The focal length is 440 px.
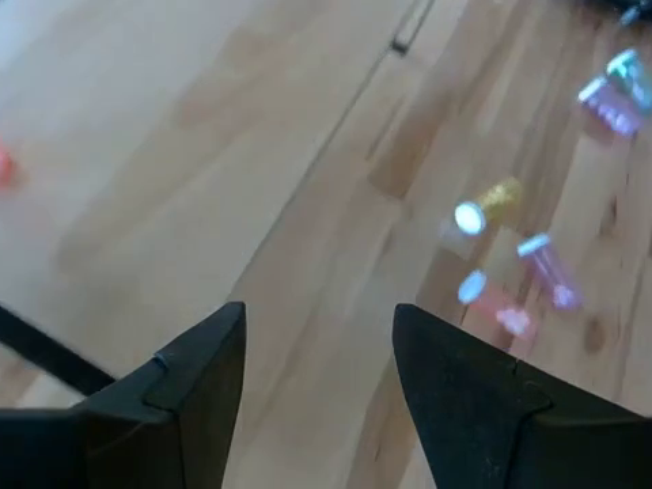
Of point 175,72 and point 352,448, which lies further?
point 352,448

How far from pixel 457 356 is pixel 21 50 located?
258mm

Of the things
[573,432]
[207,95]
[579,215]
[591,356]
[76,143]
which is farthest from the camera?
[579,215]

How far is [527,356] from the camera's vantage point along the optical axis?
1.229 ft

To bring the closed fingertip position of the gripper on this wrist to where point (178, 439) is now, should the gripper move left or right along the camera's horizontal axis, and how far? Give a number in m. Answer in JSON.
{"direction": "left", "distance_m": 0.020}

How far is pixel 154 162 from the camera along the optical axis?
0.688ft

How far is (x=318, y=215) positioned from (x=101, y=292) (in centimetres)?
22.0

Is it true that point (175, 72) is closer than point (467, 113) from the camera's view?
Yes

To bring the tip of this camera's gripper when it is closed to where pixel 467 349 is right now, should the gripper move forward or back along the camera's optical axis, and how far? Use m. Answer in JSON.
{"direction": "back", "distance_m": 0.029}

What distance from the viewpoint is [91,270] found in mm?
187

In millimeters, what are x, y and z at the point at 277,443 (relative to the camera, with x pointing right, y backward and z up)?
(-35, -315, -144)

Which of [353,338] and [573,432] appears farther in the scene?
[353,338]

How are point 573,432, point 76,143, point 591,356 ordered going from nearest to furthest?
1. point 573,432
2. point 76,143
3. point 591,356

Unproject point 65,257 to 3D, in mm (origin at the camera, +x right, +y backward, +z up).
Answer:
(-116, -187, -6)

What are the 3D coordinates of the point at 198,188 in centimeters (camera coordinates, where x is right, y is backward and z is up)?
(-6.2, -21.0, 2.7)

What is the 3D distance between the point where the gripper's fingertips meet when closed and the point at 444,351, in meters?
0.036

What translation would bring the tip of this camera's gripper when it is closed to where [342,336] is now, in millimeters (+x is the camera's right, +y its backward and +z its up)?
(12, -240, -53)

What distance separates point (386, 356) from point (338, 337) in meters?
0.041

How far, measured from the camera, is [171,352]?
2.91 inches

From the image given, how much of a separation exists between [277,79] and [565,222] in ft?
1.044

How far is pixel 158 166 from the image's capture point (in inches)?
8.24

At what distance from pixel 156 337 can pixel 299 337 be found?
0.558 feet

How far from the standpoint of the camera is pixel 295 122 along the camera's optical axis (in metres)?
0.232

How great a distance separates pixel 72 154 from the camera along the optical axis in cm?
20.2

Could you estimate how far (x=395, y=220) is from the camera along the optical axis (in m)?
0.393

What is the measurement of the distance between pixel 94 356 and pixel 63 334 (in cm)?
1.6

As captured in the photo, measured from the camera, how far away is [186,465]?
60 mm
